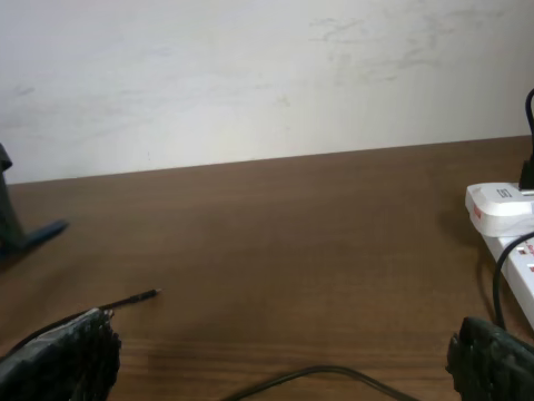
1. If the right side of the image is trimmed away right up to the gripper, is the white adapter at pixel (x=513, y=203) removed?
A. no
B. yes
B
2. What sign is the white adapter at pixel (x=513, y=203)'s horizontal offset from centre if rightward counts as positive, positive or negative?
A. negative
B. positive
B
